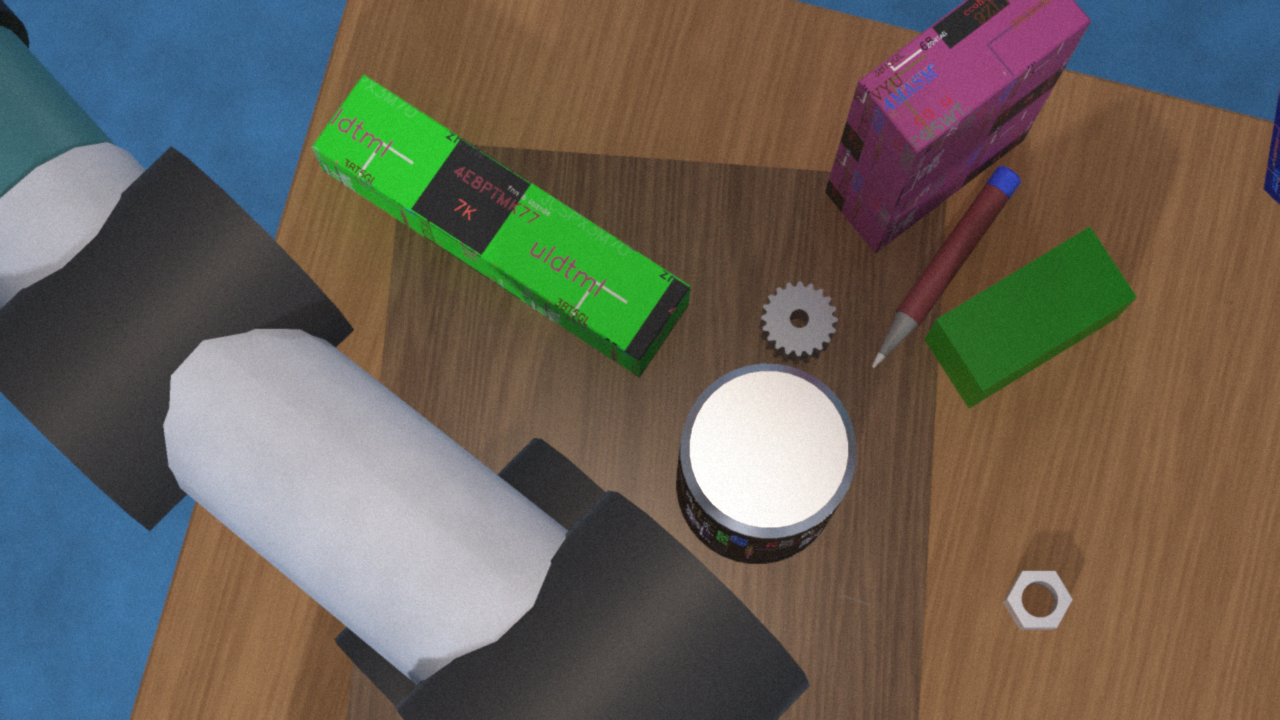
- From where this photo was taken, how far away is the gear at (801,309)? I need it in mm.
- Close to 1115 mm.
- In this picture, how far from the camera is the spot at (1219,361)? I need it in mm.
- The depth is 1134 mm.
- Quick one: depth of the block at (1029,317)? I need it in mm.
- 1089 mm.
